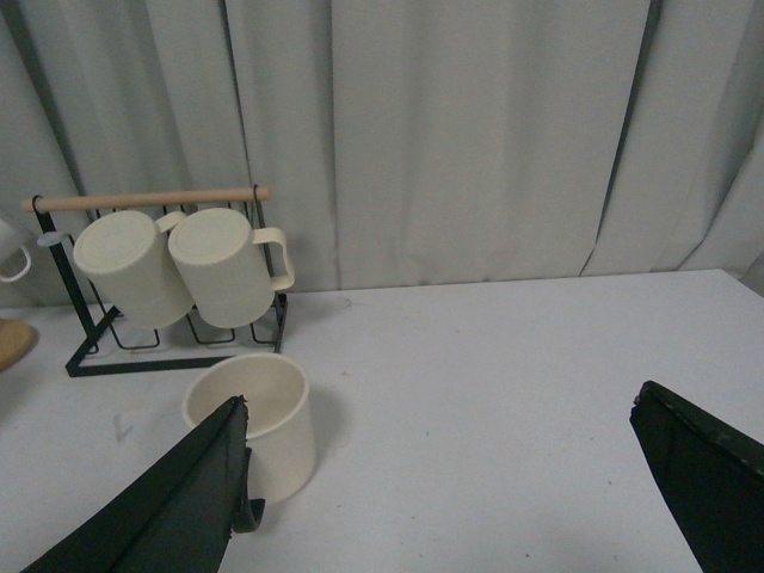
### How far do I need to slide sideways to line up with the cup located at <271, 381>?
[1] 10.2 centimetres to the left [2] 10.2 centimetres to the right
[1]

### Can you tell how far the cup located at <271, 381> is from the camera?
[1] 16.6 centimetres [2] 25.8 centimetres [3] 62.3 centimetres [4] 40.1 centimetres
[4]

